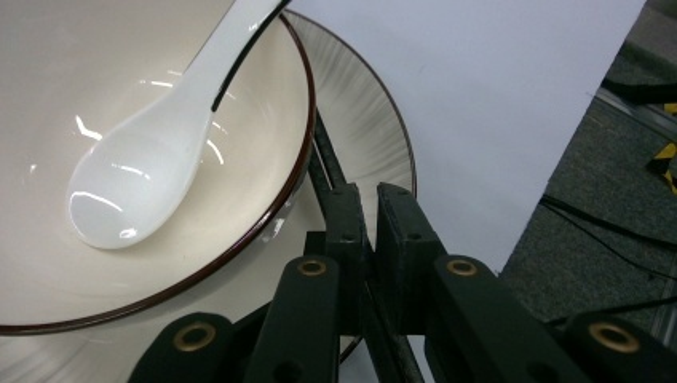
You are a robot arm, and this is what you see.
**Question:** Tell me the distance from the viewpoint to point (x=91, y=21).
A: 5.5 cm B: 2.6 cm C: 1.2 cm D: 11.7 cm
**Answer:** D

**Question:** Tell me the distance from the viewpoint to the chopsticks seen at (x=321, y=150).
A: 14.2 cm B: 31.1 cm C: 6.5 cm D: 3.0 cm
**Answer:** A

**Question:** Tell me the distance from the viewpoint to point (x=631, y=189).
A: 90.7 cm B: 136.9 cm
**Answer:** A

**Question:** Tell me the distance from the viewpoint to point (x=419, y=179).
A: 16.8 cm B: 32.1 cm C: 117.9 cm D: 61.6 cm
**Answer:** A

